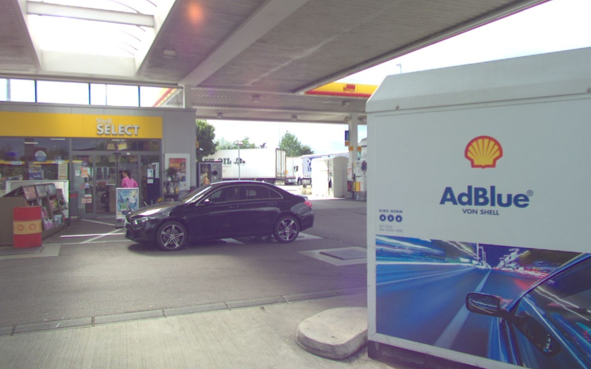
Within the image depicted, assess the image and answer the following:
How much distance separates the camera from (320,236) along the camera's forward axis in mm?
11673

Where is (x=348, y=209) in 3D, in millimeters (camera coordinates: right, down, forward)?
(2274, 1028, 19727)

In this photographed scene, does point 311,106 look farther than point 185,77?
Yes

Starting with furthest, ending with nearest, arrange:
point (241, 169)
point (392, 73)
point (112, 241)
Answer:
point (241, 169) > point (112, 241) > point (392, 73)

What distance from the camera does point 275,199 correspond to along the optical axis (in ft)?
34.6

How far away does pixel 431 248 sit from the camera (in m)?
9.49

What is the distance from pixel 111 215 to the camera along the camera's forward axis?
51.0ft

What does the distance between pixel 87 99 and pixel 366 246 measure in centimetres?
1148

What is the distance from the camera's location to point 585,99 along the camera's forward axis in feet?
9.75

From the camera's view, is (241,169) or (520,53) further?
(241,169)

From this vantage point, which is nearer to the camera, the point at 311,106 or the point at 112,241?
the point at 112,241

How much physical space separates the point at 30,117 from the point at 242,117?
14618mm

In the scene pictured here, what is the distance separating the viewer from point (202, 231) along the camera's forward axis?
9.63 m

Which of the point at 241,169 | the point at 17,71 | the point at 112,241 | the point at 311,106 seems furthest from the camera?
the point at 241,169

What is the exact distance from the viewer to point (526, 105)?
3137 mm

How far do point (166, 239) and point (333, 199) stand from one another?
1844 centimetres

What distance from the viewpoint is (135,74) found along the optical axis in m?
15.0

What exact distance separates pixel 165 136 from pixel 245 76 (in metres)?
3.78

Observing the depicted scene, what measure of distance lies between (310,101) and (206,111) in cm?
607

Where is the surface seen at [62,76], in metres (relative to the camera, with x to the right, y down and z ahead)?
(-8.24, -3.72, 14.98)

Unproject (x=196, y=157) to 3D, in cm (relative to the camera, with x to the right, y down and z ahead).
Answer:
(-387, -101, 1708)

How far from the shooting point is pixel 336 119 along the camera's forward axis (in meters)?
29.9

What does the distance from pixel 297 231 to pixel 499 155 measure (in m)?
7.63
